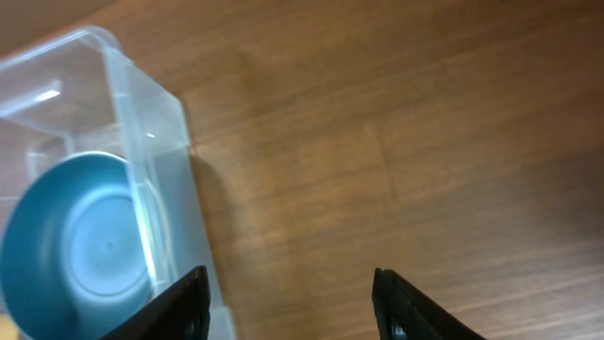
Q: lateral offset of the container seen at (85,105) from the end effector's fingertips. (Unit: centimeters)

left: 25 centimeters

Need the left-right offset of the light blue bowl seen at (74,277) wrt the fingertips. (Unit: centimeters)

left: 28 centimeters

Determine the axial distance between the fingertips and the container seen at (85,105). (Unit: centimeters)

about 28 centimeters

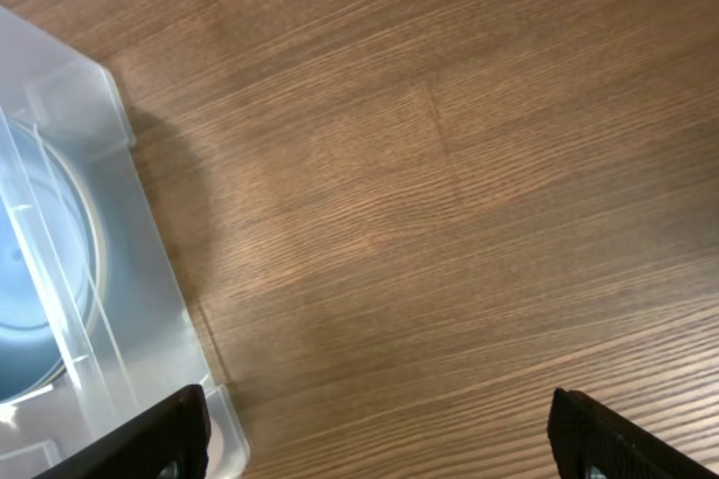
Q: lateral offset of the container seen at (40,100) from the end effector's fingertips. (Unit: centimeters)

left: 21 centimeters

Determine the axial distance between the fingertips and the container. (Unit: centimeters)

about 21 centimeters

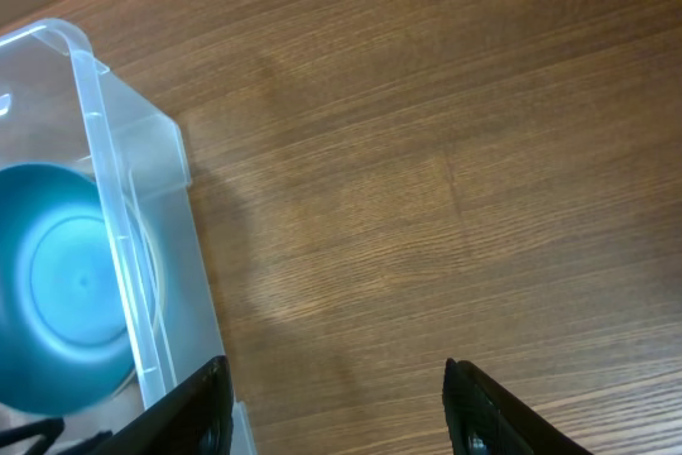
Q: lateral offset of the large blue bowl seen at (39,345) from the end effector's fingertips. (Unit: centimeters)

left: 28 centimeters

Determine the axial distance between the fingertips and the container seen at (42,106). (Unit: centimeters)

about 26 centimeters

